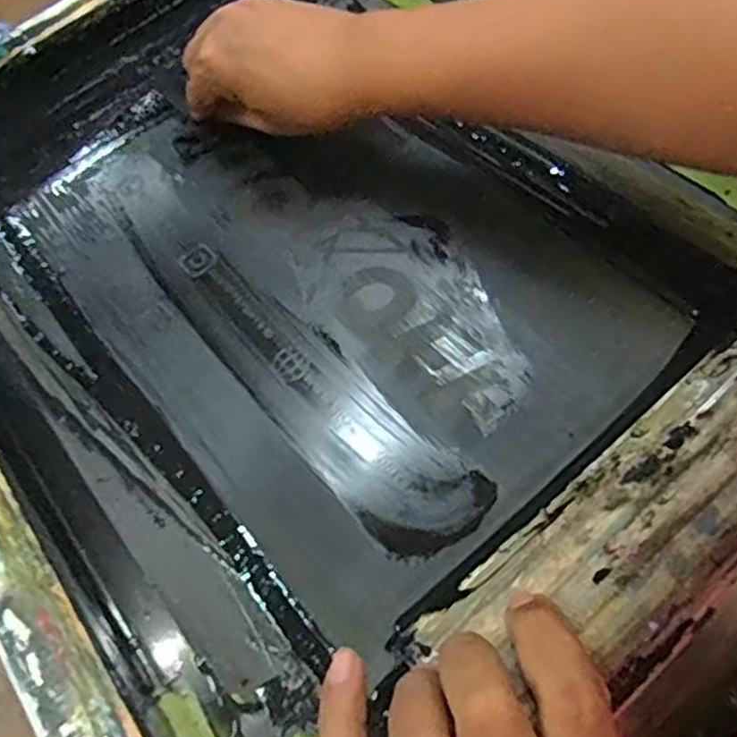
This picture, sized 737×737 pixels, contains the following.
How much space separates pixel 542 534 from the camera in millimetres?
284

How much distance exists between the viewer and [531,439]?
338 mm

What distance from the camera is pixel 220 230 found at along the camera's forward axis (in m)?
0.426

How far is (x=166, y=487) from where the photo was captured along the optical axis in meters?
0.350

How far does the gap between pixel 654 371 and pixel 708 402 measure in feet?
0.166

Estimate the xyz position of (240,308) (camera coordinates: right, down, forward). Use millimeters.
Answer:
(-73, -35, 395)

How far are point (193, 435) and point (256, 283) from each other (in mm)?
96

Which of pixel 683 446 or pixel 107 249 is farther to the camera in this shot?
pixel 107 249

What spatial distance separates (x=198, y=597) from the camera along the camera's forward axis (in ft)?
1.062

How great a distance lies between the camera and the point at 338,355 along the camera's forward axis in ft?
1.220

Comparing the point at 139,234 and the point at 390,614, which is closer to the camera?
the point at 390,614

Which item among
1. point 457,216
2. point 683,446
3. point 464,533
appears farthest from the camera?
point 457,216

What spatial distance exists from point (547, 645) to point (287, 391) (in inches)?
7.44

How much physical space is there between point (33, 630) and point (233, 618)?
8.2cm

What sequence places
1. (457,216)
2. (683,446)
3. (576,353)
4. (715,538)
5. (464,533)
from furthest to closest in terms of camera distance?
(457,216)
(576,353)
(464,533)
(683,446)
(715,538)

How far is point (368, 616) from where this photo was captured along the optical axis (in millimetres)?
310

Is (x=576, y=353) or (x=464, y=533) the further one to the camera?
(x=576, y=353)

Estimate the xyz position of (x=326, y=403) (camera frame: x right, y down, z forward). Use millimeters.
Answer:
(-22, 18, 360)

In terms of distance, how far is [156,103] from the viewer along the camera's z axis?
1.589 ft

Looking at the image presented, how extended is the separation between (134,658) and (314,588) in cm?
8.4

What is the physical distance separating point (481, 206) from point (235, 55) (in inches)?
6.41

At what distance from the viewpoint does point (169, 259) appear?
0.420 metres

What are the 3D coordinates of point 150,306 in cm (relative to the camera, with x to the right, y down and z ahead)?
(-12.8, -3.7, 40.4)
